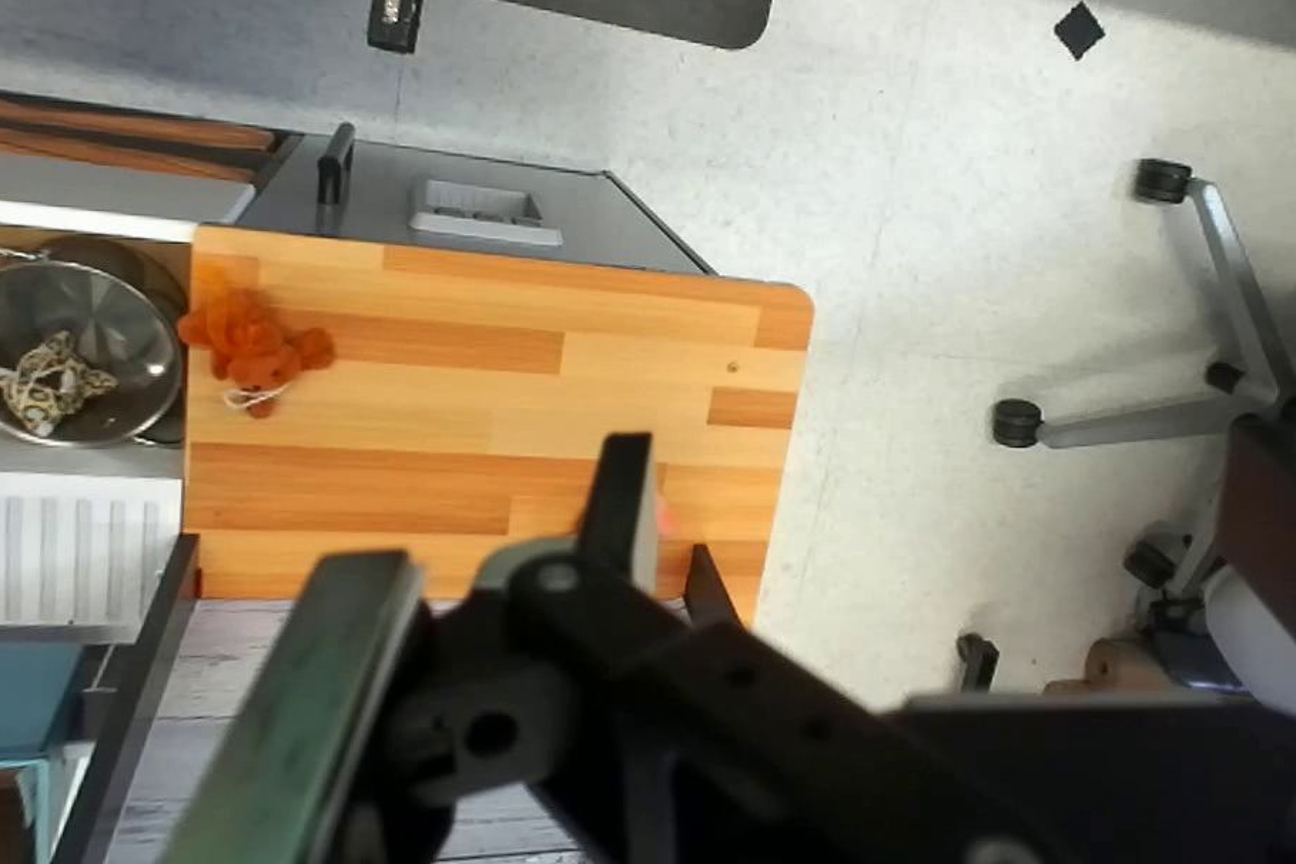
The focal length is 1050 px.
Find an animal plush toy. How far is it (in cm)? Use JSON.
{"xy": [261, 355], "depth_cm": 59.0}
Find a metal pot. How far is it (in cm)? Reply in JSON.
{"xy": [83, 288], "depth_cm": 65.7}
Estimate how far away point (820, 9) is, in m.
1.21
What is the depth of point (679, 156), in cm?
121.7
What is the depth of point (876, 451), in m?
1.43
